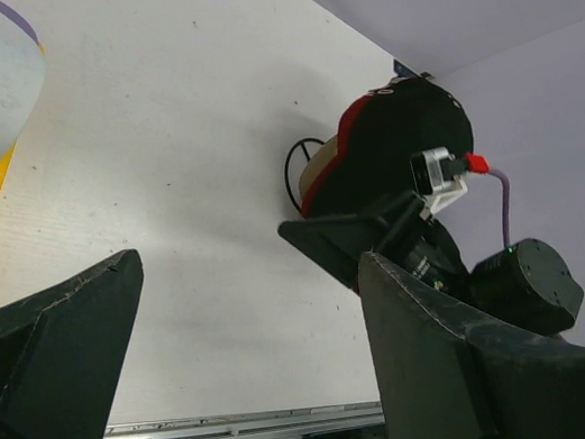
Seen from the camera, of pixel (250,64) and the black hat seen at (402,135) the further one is pixel (250,64).
